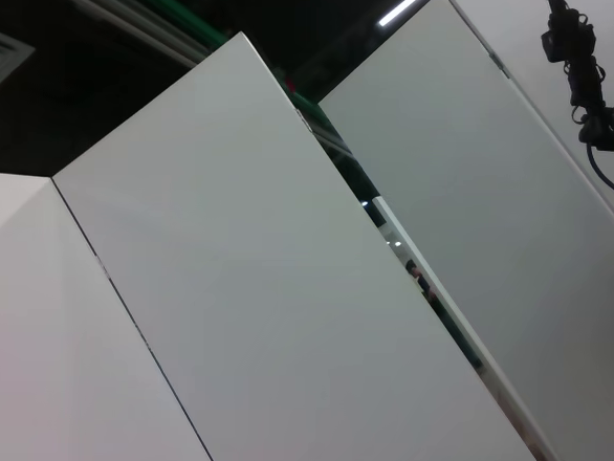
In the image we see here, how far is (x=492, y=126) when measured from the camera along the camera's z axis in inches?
56.45

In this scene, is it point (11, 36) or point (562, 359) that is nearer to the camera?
point (562, 359)

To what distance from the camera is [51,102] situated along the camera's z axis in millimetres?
3123

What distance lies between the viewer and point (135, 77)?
131.83 inches

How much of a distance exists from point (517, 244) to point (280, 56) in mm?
3139

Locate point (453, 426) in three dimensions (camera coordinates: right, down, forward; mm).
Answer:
(194, 262, 863)

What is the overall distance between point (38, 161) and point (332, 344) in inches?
115.92

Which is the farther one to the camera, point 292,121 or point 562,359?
point 562,359

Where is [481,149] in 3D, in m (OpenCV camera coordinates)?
(0.388, -0.181, 1.441)

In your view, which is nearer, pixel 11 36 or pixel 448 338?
pixel 448 338

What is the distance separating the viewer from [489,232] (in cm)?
142.5

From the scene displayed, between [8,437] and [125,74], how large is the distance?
288.7cm

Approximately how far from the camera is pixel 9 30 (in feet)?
8.540

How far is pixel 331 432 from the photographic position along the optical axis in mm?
891

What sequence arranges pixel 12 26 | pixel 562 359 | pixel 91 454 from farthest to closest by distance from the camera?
pixel 12 26 → pixel 562 359 → pixel 91 454

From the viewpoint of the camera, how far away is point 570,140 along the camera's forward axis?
138.1 centimetres

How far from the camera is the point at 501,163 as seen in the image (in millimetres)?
1425

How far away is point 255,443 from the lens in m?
0.910

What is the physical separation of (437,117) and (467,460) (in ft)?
2.769

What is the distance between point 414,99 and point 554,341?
0.618m

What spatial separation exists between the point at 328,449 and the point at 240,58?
58.9 cm

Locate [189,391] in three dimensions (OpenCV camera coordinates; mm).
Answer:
(-173, 237, 936)

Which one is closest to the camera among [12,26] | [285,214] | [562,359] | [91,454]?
[91,454]
